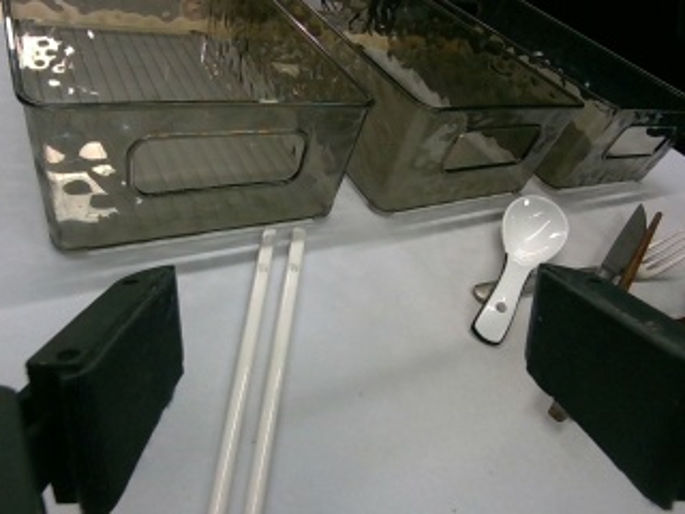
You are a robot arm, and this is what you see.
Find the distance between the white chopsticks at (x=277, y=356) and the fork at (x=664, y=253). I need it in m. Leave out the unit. 0.326
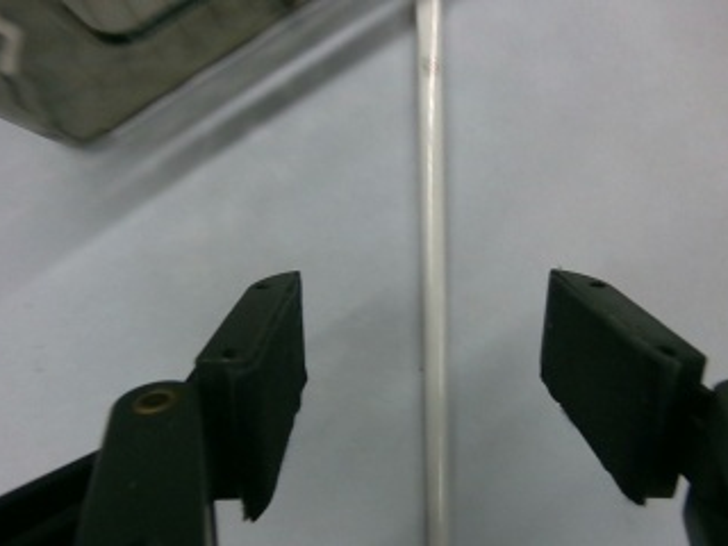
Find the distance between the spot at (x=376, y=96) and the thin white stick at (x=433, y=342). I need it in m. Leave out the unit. 0.076
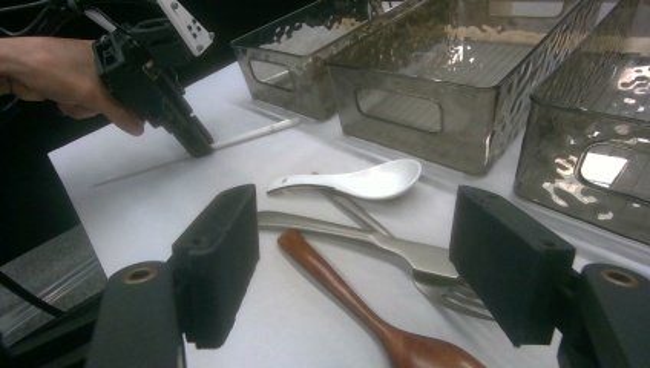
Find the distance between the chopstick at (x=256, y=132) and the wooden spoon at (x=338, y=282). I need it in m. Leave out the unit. 0.227
